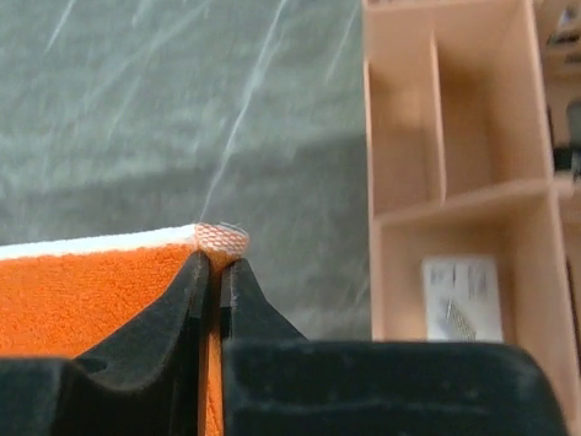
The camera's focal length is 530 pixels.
the point at (423, 105) distance to camera:
10 inches.
larger camera distance the point at (170, 167) or the point at (339, 386):
The point at (170, 167).
the point at (423, 105) → the point at (186, 86) length:
6 inches.
the point at (31, 62) depth (from camera):
13 inches.
nearer of the point at (536, 155) and the point at (186, 86):
The point at (536, 155).
the point at (238, 10) distance from viewpoint:
13 inches.
straight-line distance the point at (31, 62) to the point at (238, 10):
6 inches.
